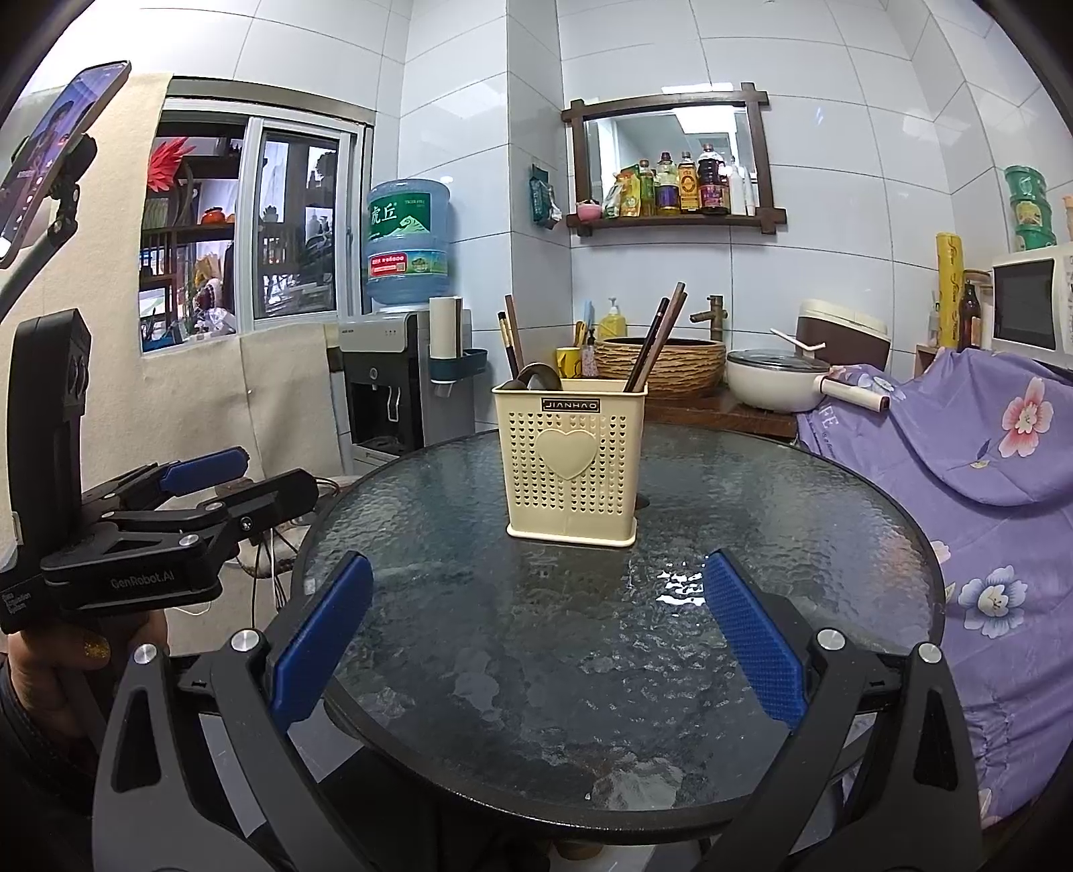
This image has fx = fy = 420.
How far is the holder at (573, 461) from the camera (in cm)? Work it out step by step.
Physical size ≈ 13.0 cm
Edge pixels: (502, 455), (638, 465)
Size in pixels = sqrt((638 - 502)^2 + (465 - 455)^2) = 136 px
Depth = focal length * physical size / size in pixels = 420 * 13.0 / 136 = 40.1 cm
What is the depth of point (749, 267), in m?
1.152
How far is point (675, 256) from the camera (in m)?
1.268
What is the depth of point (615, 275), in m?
1.394
